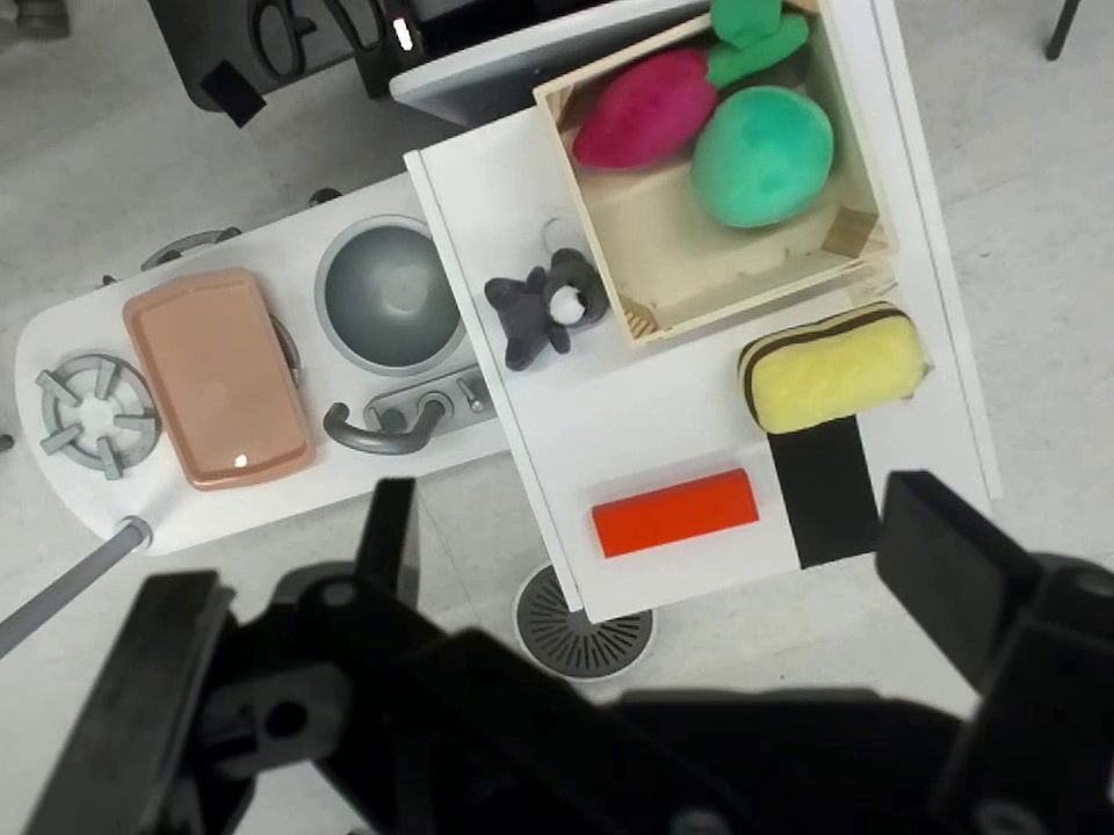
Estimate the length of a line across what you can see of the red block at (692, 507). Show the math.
Real size: about 9.3 cm
Edge pixels: (597, 532), (753, 492)
Size in the image = sqrt((753 - 597)^2 + (532 - 492)^2) = 161 px
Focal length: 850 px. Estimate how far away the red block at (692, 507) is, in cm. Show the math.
Distance = focal length * real size / size in the image = 850 * 9.3 / 161 = 49.1 cm
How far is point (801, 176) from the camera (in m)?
0.394
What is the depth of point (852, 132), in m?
0.388
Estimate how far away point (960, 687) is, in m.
1.448
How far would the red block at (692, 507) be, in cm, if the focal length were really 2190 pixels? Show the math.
Distance = focal length * real size / size in the image = 2190 * 9.3 / 161 = 126.5 cm
